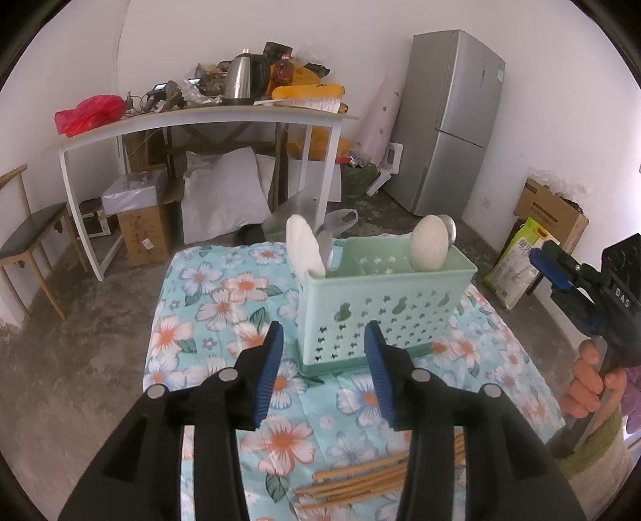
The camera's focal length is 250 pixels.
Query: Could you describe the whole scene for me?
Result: A pale green basket holding white utensils sits on a table covered with a blue floral cloth, with wooden sticks lying in front of it and black gripper jaws reaching in. A hand at the right holds another black device. Behind is a room with a concrete floor, a cluttered white table, a grey fridge, a chair and some cardboard boxes.
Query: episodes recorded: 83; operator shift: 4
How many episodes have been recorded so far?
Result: 83 episodes
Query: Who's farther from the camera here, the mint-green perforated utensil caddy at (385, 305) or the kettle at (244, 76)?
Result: Of the mint-green perforated utensil caddy at (385, 305) and the kettle at (244, 76), the one sitting further away is the kettle.
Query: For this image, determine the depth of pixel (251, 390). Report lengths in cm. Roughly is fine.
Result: The z-distance from the camera to pixel (251, 390) is 7 cm.
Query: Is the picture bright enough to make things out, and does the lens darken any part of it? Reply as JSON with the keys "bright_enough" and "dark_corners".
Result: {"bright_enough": true, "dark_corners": true}
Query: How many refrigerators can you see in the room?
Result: There is one refrigerator.
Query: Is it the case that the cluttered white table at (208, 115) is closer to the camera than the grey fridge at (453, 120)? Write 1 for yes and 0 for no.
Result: 1
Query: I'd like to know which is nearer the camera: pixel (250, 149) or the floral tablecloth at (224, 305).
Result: Of pixel (250, 149) and the floral tablecloth at (224, 305), the one in front from the camera's view is the floral tablecloth at (224, 305).
